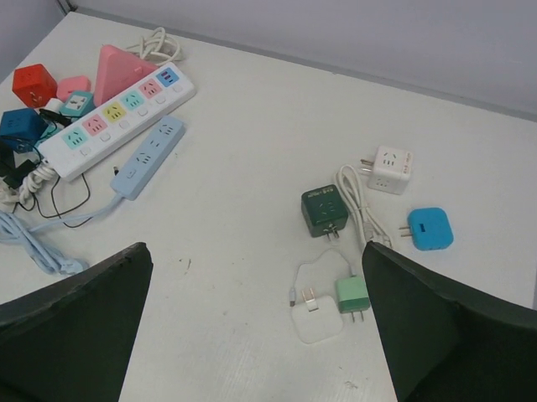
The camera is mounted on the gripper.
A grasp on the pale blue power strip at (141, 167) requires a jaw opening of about 50 millimetres.
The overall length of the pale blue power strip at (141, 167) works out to 172 millimetres.
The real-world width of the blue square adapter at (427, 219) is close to 59 millimetres.
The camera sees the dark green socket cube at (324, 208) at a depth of 533 millimetres.
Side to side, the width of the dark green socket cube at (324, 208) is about 62 millimetres.
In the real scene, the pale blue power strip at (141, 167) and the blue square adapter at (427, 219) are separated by 477 millimetres, point to point.
